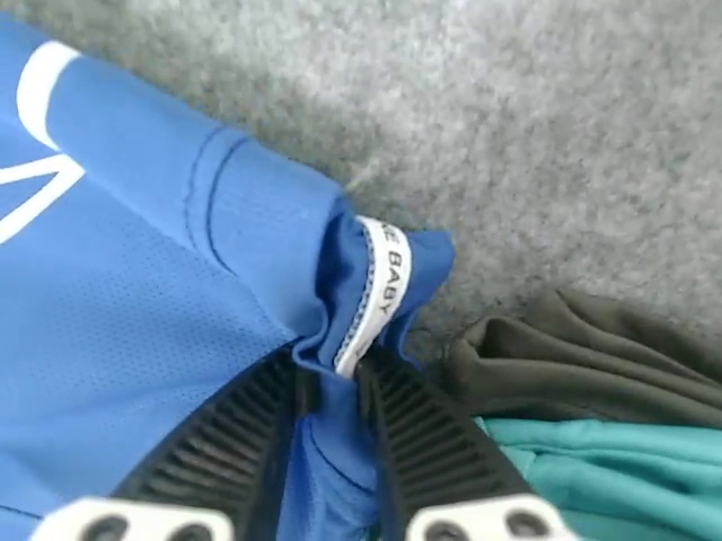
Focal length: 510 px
How far away from the viewer does the spot at (34,507) sit? Its depth is about 13.5 cm.
Taking depth into account, what's the distance between the woven neck label at pixel (378,287) and the spot at (34,507)? Roughly 11.5 cm.
How far back from the lens is the woven neck label at pixel (378,287)? Approximately 10.1 cm.
Given 5.2 cm, is the spot at (132,193) nearer the camera than that? No
Is the distance from the camera to the spot at (509,469) smaller than the distance from the camera to the spot at (495,242)? Yes
